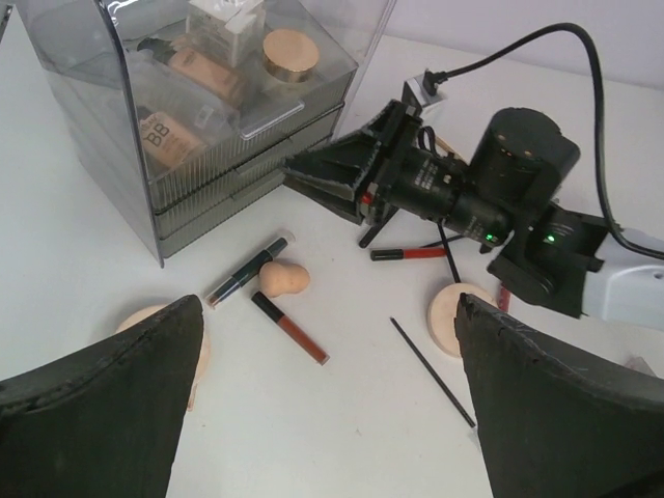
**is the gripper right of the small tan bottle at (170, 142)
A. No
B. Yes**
B. Yes

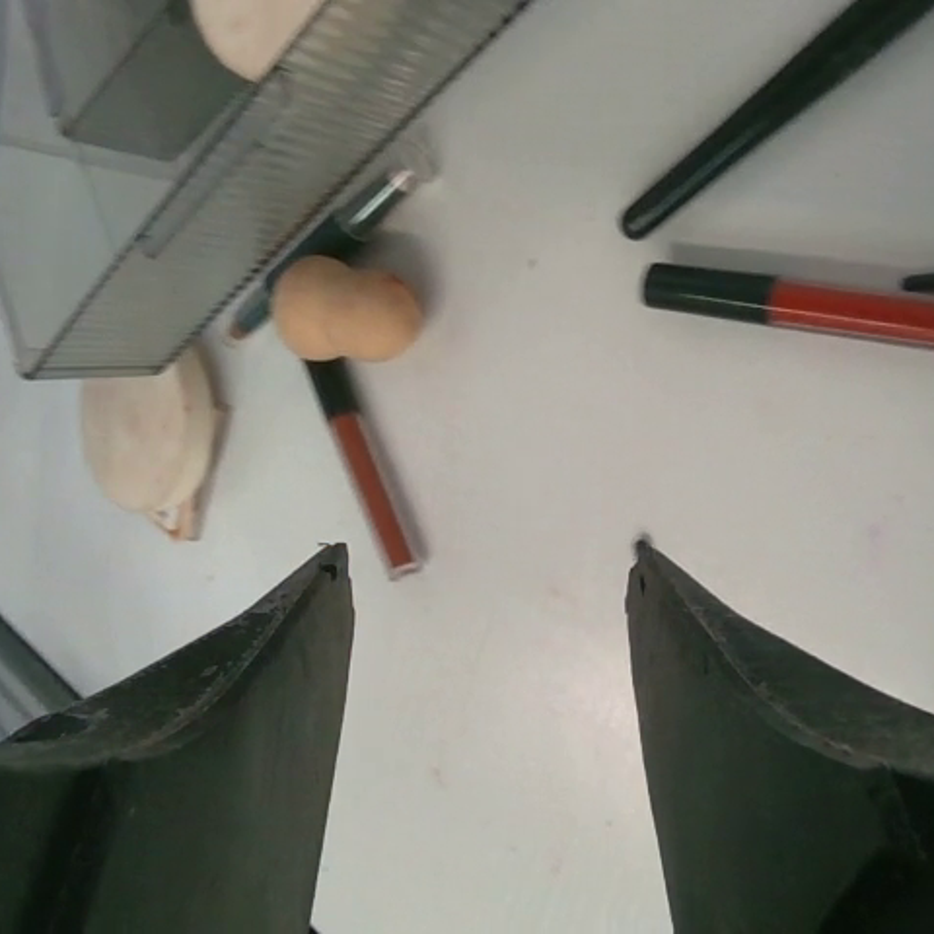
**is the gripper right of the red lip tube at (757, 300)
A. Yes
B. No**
B. No

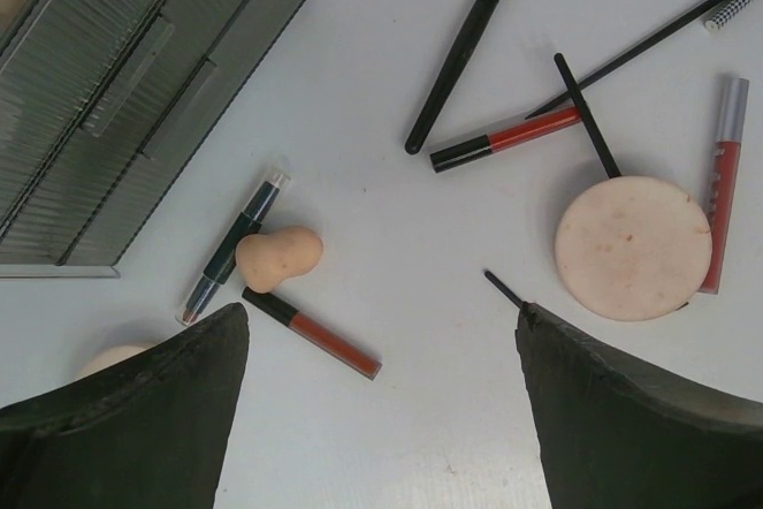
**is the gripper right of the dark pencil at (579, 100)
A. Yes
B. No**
B. No

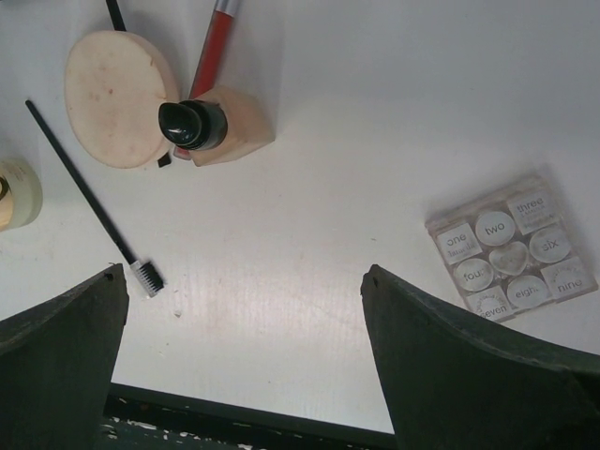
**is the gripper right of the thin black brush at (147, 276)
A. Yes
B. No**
A. Yes

